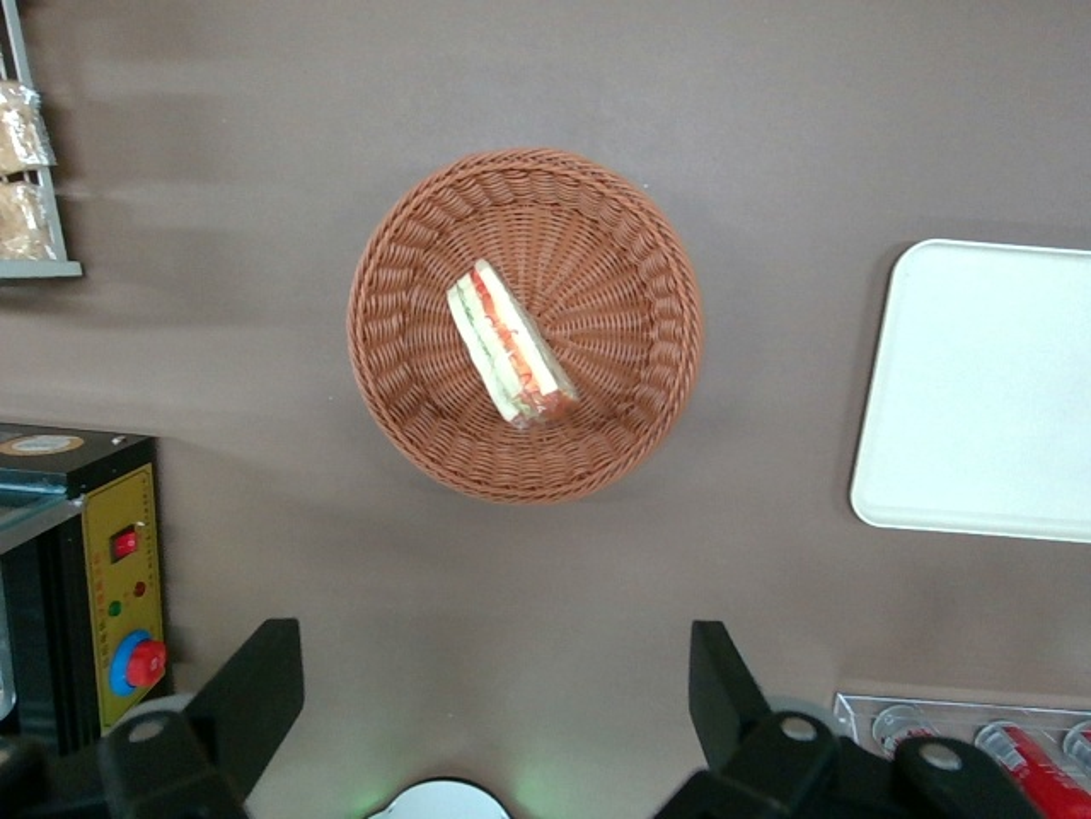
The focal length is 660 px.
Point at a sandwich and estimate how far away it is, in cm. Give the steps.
Pixel: (507, 347)
Opposite edges: (474, 365), (534, 326)
Size in the image = sqrt((534 - 474)^2 + (365 - 326)^2) = 72 px
True size ≈ 5.6 cm
Depth = focal length * true size / size in the image = 660 * 5.6 / 72 = 51.3 cm
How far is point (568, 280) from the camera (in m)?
0.57
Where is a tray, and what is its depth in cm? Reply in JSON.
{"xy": [981, 389], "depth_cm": 59.9}
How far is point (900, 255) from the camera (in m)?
0.57
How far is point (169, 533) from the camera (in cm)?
65.5
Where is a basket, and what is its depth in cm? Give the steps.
Pixel: (411, 275)
Opposite edges: (348, 326), (703, 326)
Size in the image = 703 - 348 = 355 px
True size ≈ 29.1 cm
Depth = focal length * true size / size in the image = 660 * 29.1 / 355 = 54.1 cm
